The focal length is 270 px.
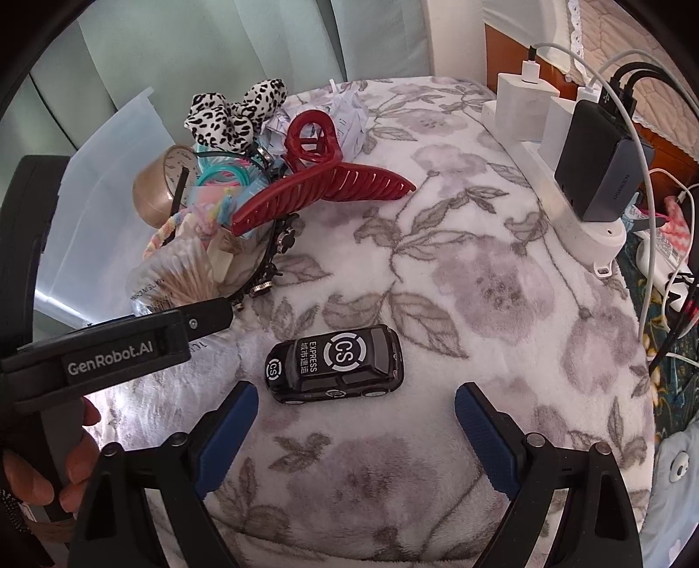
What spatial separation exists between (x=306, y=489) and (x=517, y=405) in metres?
0.114

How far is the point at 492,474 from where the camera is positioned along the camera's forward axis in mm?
69

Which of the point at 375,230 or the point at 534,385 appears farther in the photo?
the point at 375,230

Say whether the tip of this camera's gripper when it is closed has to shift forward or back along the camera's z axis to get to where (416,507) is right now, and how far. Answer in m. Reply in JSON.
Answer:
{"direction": "back", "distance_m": 0.030}

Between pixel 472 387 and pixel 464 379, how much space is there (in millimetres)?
20

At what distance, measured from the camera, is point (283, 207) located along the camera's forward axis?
13.3 cm

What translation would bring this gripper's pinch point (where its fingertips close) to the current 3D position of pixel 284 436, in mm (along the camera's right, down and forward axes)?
(-39, 33, 0)

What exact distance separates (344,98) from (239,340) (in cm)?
19.6

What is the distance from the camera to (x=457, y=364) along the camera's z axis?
0.407 ft

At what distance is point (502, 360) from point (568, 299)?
5.9cm

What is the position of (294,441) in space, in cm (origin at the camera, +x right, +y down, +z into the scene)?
(-3.2, 7.1, 12.7)

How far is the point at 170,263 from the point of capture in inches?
4.87

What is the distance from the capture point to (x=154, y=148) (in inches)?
8.88

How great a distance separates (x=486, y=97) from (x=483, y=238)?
25.4 cm

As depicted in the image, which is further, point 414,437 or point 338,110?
point 338,110

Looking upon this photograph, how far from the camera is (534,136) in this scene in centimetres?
13.9

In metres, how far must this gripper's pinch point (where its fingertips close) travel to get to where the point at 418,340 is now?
0.038

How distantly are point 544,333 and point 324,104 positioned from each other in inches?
14.88

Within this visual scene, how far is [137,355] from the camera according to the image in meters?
0.072

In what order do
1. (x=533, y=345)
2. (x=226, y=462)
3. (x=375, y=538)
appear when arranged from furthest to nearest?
1. (x=533, y=345)
2. (x=375, y=538)
3. (x=226, y=462)

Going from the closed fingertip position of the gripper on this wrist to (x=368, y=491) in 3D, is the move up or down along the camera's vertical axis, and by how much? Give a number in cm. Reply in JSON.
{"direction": "down", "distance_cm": 5.2}

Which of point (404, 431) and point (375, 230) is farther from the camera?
point (375, 230)

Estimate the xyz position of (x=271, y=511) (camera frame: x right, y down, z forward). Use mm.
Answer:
(-46, 112, 111)

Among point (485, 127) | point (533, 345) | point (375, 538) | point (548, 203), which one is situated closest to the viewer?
point (375, 538)

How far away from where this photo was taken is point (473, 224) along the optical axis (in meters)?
0.155

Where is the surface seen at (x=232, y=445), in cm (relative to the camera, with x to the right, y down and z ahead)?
(-4.5, 5.1, 8.2)

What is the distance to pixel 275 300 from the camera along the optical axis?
168mm
